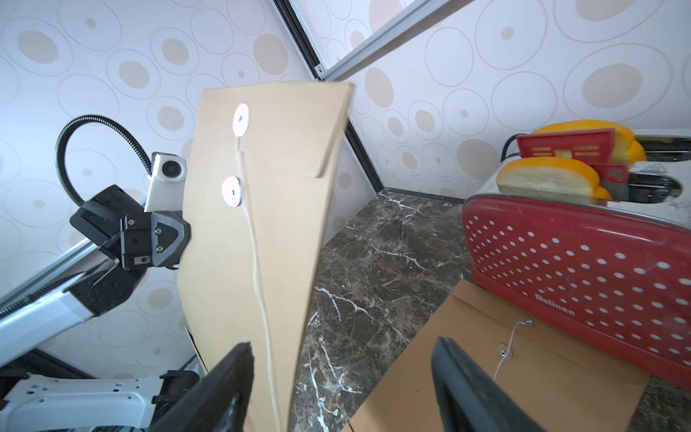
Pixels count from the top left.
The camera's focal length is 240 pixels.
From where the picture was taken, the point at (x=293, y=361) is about 15 centimetres away.
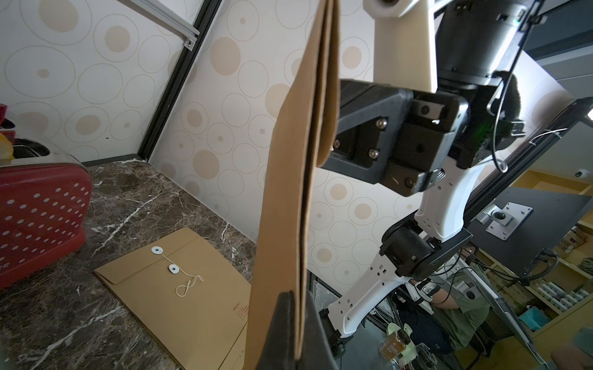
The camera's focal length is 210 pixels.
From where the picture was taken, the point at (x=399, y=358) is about 71 centimetres away.
